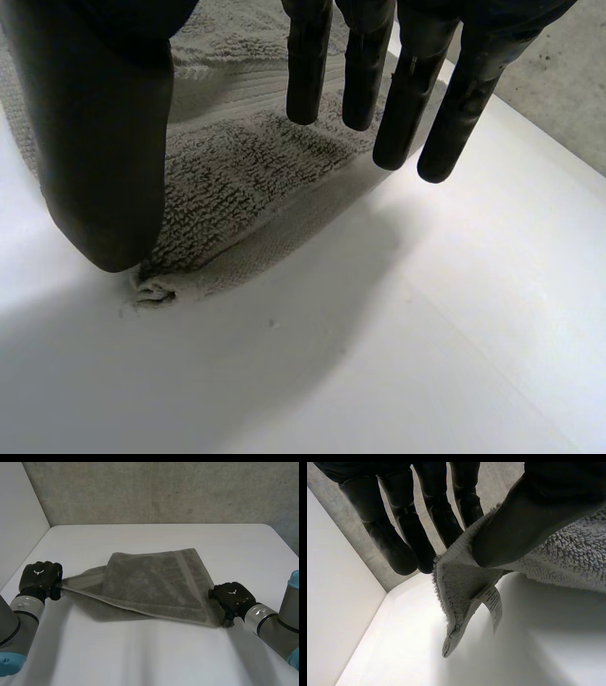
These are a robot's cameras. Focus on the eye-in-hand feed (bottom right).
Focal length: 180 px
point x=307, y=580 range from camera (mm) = 387
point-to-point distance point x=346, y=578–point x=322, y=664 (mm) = 249
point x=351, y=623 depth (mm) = 430
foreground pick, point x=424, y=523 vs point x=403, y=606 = point x=403, y=606
